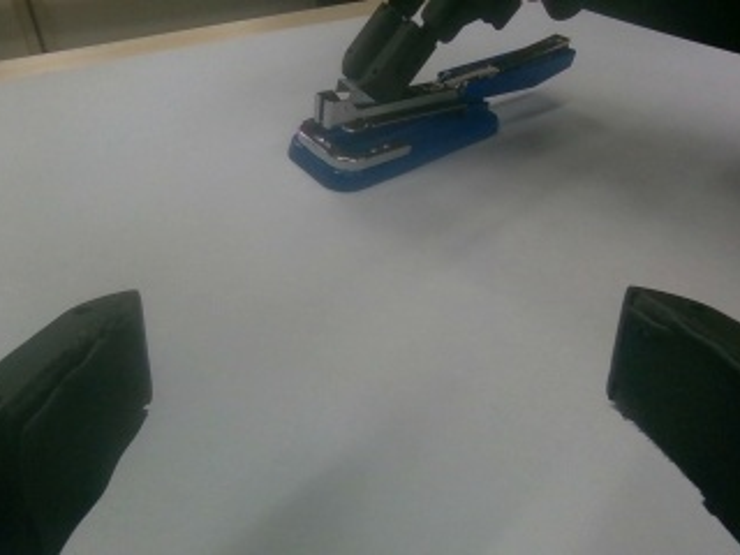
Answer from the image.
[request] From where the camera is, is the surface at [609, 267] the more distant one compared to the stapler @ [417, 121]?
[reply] Nope
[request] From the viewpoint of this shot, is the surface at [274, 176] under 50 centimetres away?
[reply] Yep
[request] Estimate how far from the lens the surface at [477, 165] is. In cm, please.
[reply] 30.1 centimetres
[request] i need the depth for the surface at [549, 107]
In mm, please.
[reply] 372 millimetres
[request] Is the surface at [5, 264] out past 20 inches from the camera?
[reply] Nope
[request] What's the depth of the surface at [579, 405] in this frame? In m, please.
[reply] 0.185 metres
